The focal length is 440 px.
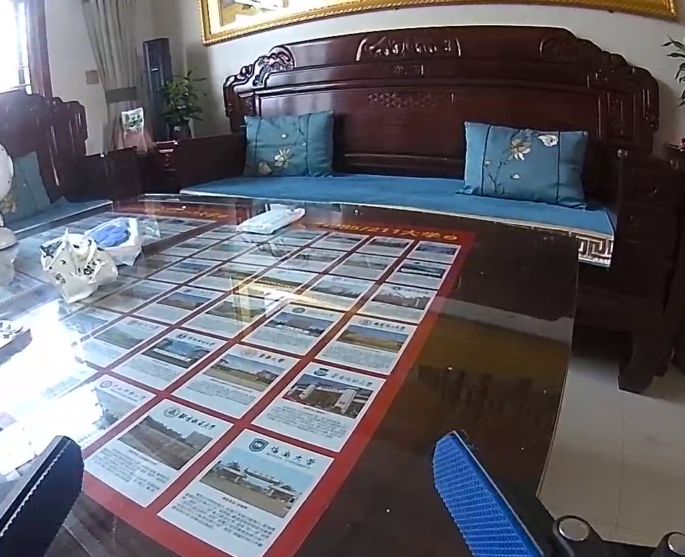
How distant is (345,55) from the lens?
74.85 inches

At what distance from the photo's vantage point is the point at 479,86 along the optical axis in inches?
64.87

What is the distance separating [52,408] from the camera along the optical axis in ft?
1.017

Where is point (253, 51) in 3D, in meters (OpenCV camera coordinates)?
(-0.440, -1.273, 2.204)

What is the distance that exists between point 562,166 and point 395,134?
76.2cm

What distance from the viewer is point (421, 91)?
1.784m

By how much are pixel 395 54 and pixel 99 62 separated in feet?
5.749

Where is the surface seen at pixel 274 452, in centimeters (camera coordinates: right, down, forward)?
(-4.3, 11.8, 28.2)

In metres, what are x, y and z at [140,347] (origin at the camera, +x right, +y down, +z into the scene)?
(-0.206, 0.070, 0.415)

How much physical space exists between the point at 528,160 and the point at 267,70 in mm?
1395

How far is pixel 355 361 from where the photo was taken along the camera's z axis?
0.395 metres

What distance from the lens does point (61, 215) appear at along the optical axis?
159.6 centimetres

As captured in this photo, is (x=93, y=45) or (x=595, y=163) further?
(x=93, y=45)

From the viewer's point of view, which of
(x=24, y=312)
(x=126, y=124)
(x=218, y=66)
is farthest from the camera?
(x=218, y=66)

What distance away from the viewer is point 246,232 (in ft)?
2.710

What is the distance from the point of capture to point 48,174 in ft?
6.241

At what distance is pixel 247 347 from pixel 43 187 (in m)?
2.045

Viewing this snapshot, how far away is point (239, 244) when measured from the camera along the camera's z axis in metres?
0.749

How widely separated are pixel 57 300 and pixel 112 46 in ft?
7.727

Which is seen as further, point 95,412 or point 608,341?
point 608,341

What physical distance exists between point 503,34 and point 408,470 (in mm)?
1799

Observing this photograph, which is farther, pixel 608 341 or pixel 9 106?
pixel 9 106

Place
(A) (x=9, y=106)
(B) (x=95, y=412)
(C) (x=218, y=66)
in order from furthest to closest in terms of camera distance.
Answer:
(C) (x=218, y=66) > (A) (x=9, y=106) > (B) (x=95, y=412)
